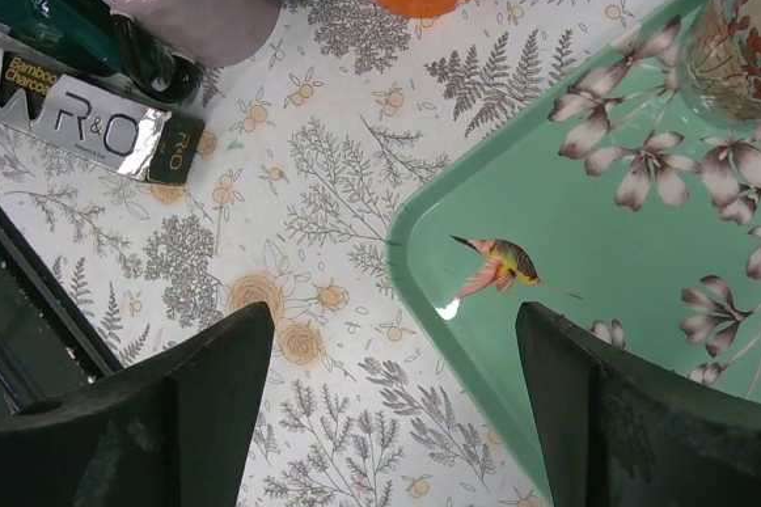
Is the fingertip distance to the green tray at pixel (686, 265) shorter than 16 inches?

Yep.

